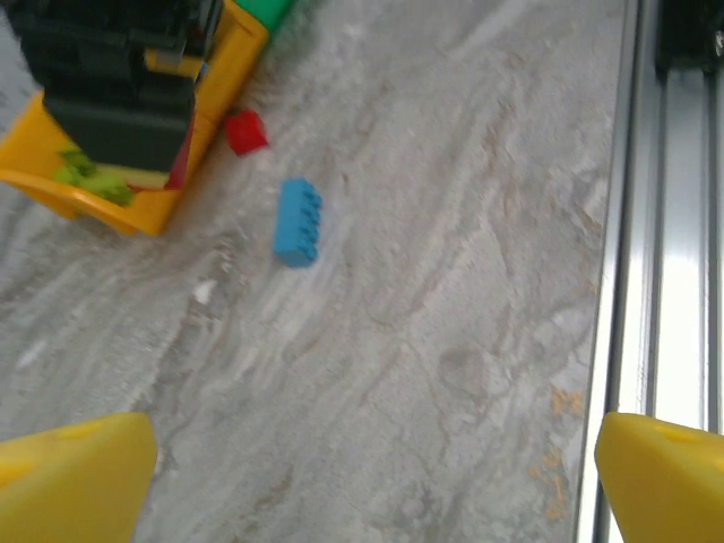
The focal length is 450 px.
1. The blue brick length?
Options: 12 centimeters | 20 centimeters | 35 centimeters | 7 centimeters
7 centimeters
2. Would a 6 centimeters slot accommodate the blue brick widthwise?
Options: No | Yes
Yes
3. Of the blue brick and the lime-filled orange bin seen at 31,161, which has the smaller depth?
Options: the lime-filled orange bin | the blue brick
the blue brick
